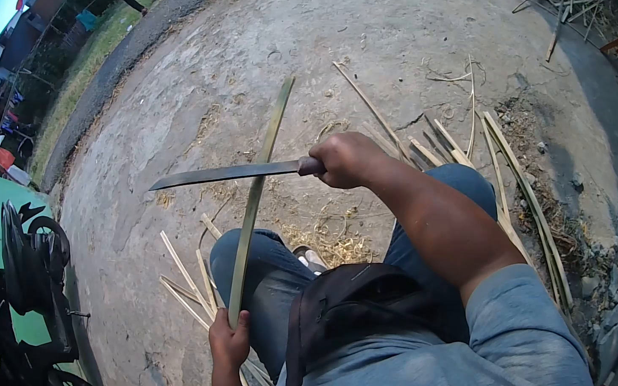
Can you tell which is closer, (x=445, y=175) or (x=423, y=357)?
(x=423, y=357)

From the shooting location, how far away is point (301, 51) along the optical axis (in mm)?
1084

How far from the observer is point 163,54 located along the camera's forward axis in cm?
153.2

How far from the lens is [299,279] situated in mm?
464

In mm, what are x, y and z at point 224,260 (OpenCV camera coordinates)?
(-158, 122, 450)

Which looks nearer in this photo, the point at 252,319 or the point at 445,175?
the point at 445,175

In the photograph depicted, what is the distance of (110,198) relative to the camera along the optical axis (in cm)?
116.3

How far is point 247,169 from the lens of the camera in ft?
1.368

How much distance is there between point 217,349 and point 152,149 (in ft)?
3.707

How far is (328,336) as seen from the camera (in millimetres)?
277

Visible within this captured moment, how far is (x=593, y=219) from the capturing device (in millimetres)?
513

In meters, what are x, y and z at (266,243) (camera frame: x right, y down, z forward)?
(-0.081, 0.096, 0.489)

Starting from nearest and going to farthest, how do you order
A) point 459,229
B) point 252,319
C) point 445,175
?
point 459,229 < point 445,175 < point 252,319

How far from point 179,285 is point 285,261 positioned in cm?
66.3

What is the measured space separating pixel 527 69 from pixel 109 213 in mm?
2137

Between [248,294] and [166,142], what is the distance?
1.049m

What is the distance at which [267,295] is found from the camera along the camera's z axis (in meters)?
0.426

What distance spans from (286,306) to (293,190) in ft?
1.651

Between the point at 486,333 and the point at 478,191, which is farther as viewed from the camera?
the point at 478,191

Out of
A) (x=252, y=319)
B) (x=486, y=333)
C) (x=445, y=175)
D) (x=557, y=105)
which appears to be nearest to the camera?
(x=486, y=333)

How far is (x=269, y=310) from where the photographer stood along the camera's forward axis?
41.9 centimetres

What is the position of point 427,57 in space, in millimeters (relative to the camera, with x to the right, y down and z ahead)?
(460, -558, 875)

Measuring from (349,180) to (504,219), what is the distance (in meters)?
0.603
